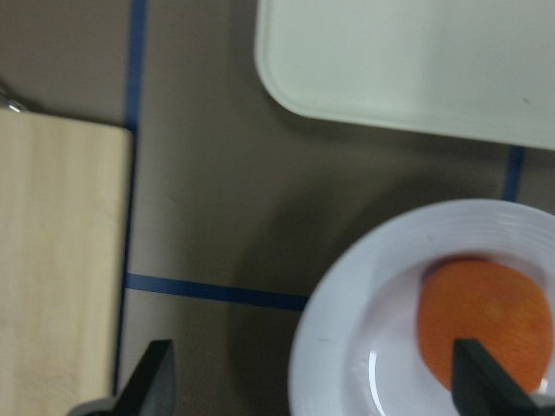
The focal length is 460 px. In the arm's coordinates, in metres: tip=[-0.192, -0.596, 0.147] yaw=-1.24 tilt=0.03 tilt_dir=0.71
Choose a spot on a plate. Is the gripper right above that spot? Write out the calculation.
Plate: at (359, 372)
Going straight down, the gripper lands at: (294, 257)
Error right in the image ≈ 0.040 m
Error up in the image ≈ -0.068 m
Image right, in the arm's axes = (cos(yaw), sin(yaw)) = (cos(-1.24), sin(-1.24)) = (0.325, -0.946)
Image up, in the arm's axes = (-sin(yaw), cos(yaw)) = (0.946, 0.325)
Move = error right × image right + error up × image up = 0.040 × (0.325, -0.946) + (-0.068) × (0.946, 0.325) = (-0.051, -0.060) m
New position = tip + move = (-0.192, -0.596) + (-0.051, -0.060) = (-0.243, -0.656) m
Length of the move = √((-0.051)² + (-0.060)²) = 0.079 m
Lined up (within 0.02 m)? 0.079 ≥ 0.02, so no
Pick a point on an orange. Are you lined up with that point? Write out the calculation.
Orange: at (479, 300)
Going straight down, the gripper lands at: (294, 257)
Error right in the image ≈ 0.104 m
Error up in the image ≈ -0.014 m
Image right, in the arm's axes = (cos(yaw), sin(yaw)) = (cos(-1.24), sin(-1.24)) = (0.325, -0.946)
Image up, in the arm's axes = (-sin(yaw), cos(yaw)) = (0.946, 0.325)
Move = error right × image right + error up × image up = 0.104 × (0.325, -0.946) + (-0.014) × (0.946, 0.325) = (0.021, -0.103) m
New position = tip + move = (-0.192, -0.596) + (0.021, -0.103) = (-0.171, -0.699) m
Length of the move = √(0.021² + (-0.103)²) = 0.105 m
Lined up (within 0.02 m)? 0.105 ≥ 0.02, so no
